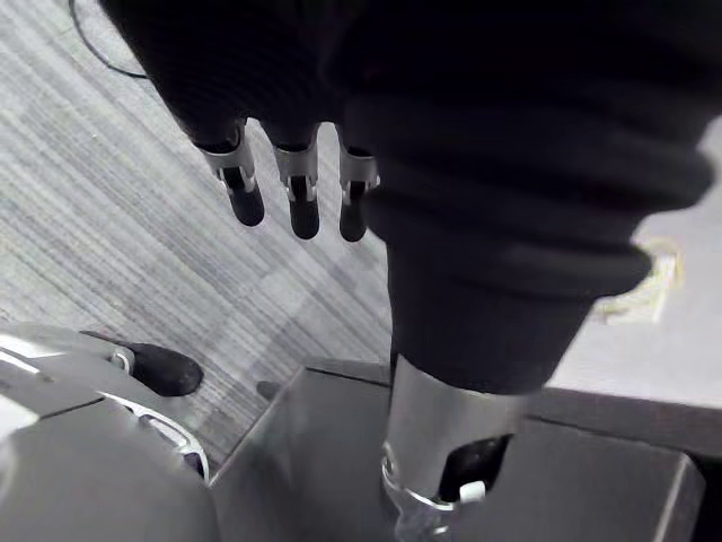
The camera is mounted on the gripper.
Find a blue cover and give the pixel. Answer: I can't spot any blue cover.
